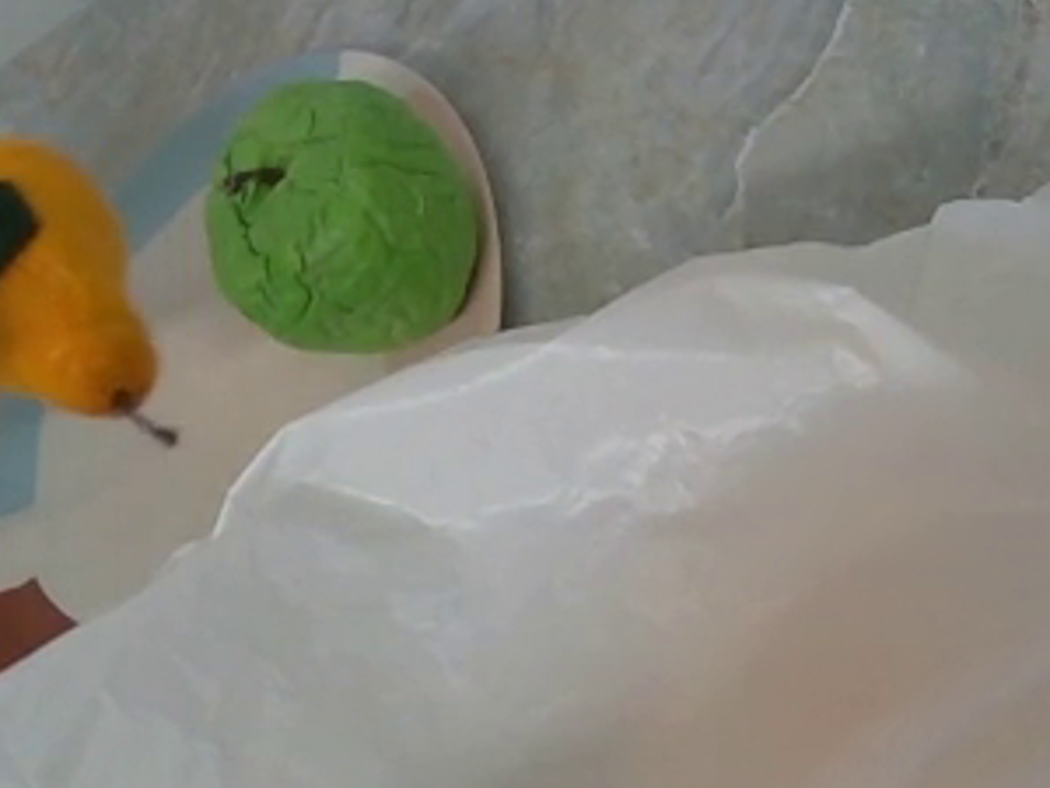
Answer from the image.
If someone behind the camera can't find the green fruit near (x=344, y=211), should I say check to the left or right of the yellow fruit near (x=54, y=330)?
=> Right.
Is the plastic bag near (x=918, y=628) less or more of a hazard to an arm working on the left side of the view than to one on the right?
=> Less.
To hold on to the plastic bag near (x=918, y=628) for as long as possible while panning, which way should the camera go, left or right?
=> Right.
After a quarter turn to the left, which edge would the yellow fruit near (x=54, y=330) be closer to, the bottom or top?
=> Bottom.
